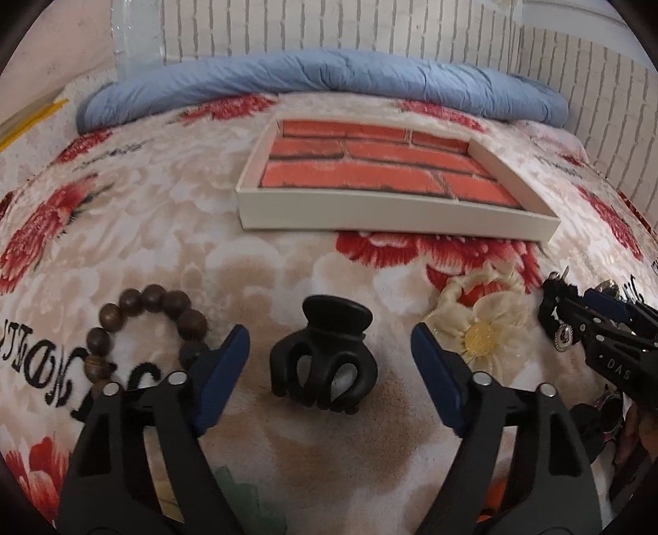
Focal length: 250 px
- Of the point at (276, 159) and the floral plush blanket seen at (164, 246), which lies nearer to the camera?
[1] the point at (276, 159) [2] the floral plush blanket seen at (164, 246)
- 2
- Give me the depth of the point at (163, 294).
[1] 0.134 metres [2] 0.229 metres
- 1
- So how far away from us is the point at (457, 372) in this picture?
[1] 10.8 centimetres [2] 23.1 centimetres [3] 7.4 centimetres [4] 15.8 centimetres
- 3
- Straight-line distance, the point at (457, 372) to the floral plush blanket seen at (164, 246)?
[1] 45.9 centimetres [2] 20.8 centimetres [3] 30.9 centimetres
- 2
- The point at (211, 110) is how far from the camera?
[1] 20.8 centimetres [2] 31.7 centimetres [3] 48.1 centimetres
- 3
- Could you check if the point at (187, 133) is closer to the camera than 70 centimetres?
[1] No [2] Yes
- 2
